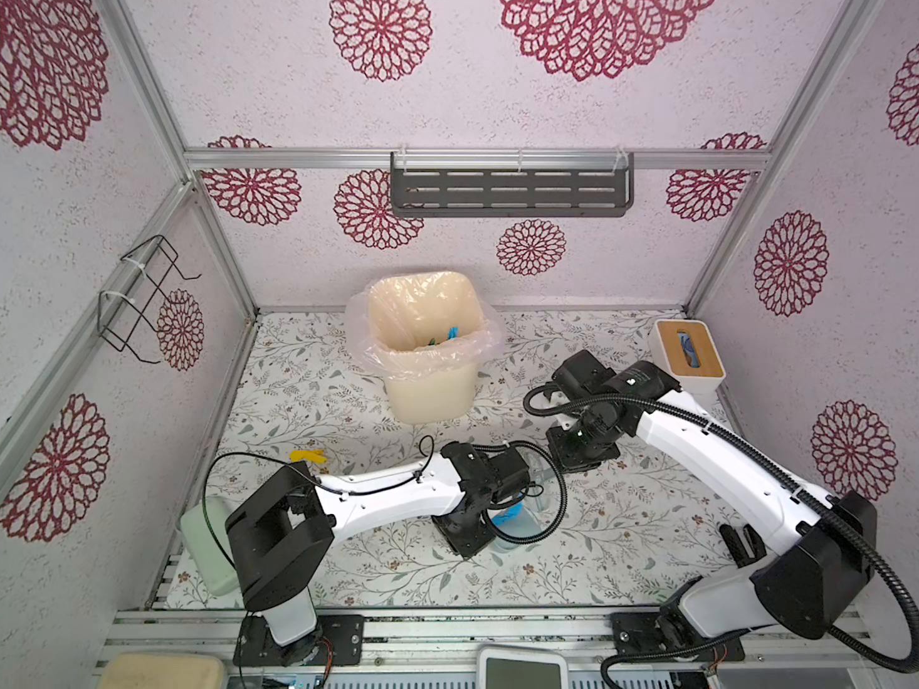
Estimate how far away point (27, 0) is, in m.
0.612
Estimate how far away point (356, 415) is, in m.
1.035
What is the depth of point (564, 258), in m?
1.175
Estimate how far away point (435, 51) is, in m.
0.808
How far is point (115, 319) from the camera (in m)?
0.730
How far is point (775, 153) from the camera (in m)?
0.930
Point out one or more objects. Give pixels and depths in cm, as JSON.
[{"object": "white digital clock", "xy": [499, 666], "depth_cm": 69.8}, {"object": "cream sponge block", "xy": [201, 671], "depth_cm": 69.7}]
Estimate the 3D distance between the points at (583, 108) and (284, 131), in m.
0.578
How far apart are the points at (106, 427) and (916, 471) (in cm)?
125.3
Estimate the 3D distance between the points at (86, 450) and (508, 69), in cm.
94.1
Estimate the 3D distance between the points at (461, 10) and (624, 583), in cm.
101.0
